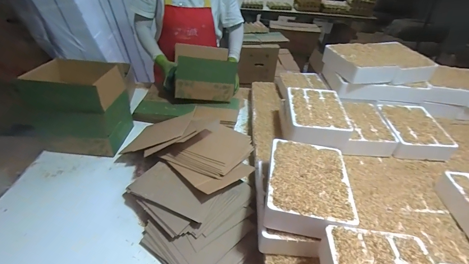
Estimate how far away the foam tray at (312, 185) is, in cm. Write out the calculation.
Edge pixels: (312, 144), (312, 237)
Actual size: about 22.6 cm
Size in the image = 237 - 144 = 93 px
Focal length: about 250 px
Distance from the camera = focal length * actual size / size in the image = 250 * 22.6 / 93 = 60.8 cm
